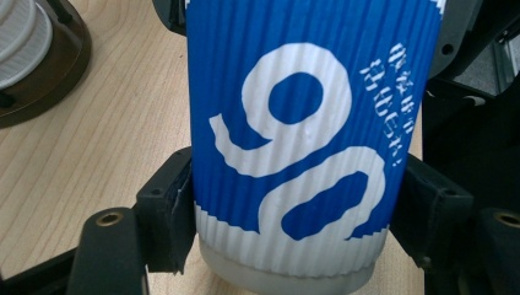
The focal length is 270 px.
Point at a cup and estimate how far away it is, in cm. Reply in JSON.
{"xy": [308, 69], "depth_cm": 5.0}
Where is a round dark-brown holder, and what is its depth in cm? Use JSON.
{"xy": [41, 90], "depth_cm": 15.2}
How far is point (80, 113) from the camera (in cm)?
16.0
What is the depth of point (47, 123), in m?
0.16
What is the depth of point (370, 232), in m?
0.07
